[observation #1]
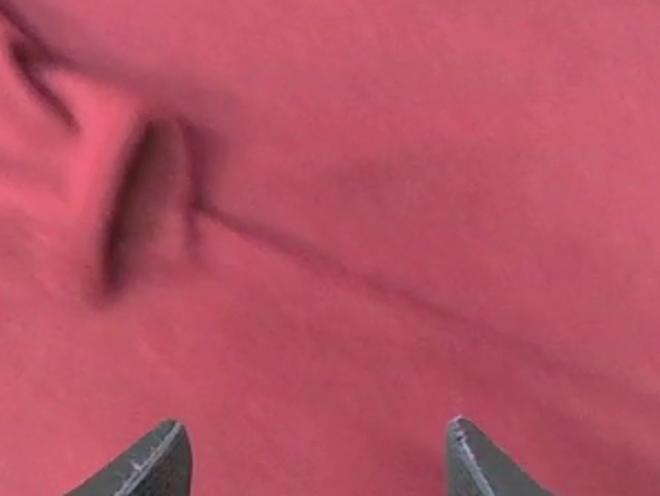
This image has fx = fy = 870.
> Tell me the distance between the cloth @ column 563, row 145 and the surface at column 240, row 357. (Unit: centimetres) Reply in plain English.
As the crow flies, the cloth @ column 563, row 145 to the surface at column 240, row 357 is 9.6 cm.
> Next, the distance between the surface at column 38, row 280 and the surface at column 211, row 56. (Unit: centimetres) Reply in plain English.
The surface at column 38, row 280 and the surface at column 211, row 56 sit about 8.0 cm from each other.
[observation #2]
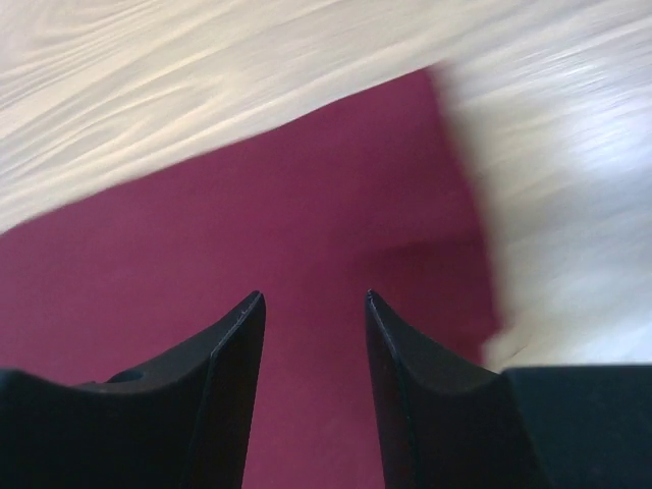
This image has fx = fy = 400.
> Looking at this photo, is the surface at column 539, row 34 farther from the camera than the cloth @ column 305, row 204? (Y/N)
N.
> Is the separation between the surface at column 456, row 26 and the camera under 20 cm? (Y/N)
Y.
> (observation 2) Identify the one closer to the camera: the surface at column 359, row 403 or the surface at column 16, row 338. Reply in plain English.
Comparing how far the surface at column 359, row 403 and the surface at column 16, row 338 are from the camera, the nearer is the surface at column 359, row 403.
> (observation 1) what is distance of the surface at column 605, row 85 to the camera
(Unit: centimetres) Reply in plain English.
The distance between the lens and the surface at column 605, row 85 is 19.8 cm.
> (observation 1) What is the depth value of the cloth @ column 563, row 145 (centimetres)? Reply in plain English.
From where the picture was taken, the cloth @ column 563, row 145 is about 20.0 cm away.
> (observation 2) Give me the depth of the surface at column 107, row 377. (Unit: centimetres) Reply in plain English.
Relative to the camera, the surface at column 107, row 377 sits at a depth of 27.9 cm.
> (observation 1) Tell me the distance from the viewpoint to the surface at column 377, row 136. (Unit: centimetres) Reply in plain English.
The depth at the surface at column 377, row 136 is 21.7 cm.
